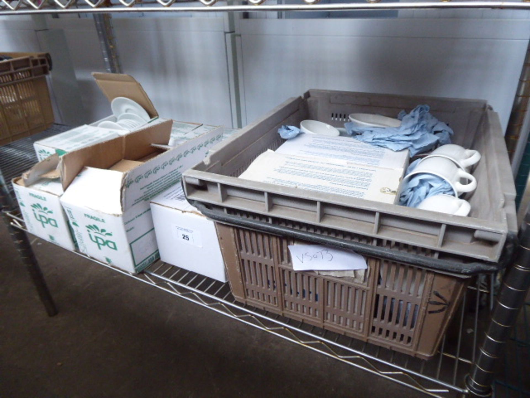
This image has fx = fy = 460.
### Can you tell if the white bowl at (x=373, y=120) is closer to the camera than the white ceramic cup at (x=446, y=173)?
Nope

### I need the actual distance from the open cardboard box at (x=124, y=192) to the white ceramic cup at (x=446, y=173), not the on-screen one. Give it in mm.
460 mm

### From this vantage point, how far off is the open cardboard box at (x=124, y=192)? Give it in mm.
682 mm

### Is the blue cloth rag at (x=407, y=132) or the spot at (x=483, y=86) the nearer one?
The blue cloth rag at (x=407, y=132)

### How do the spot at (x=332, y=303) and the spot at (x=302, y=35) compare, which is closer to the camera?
The spot at (x=332, y=303)

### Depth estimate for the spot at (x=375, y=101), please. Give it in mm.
885 mm

